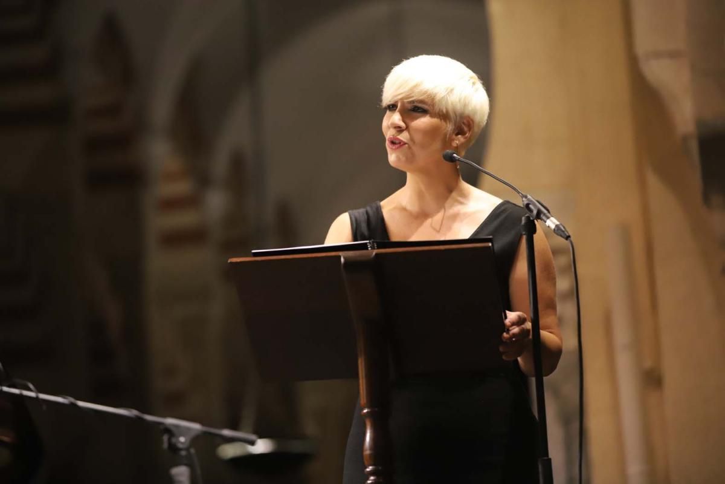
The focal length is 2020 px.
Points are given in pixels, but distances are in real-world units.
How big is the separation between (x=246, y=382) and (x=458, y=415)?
9392mm

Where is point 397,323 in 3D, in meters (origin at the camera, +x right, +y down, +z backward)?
(0.08, 0.19, -4.62)

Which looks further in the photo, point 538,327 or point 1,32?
point 1,32

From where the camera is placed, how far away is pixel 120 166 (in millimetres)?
14305

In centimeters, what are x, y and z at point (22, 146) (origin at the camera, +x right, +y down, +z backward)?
(-234, -65, -1391)

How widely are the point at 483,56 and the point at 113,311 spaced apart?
320 centimetres

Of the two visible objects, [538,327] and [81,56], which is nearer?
[538,327]

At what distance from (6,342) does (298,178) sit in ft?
8.30

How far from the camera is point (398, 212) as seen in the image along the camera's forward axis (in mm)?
5445

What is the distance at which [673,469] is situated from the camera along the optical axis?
357 inches

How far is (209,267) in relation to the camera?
14555 millimetres

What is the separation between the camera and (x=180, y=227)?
14422 millimetres

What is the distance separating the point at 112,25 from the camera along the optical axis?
574 inches

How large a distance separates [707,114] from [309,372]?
4.40 metres

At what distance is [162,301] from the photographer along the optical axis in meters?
14.3

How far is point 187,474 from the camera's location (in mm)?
6801

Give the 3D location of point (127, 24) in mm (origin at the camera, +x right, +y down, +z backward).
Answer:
(-1697, -1566, -14586)

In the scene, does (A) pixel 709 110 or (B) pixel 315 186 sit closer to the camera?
(A) pixel 709 110

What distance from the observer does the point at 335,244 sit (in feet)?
15.6

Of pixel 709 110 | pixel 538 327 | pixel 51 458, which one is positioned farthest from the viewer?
pixel 51 458

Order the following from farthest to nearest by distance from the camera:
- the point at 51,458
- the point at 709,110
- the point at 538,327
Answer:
the point at 51,458, the point at 709,110, the point at 538,327

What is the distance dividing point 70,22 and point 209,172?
59.9 inches

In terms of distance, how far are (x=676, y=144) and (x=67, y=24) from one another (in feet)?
20.7
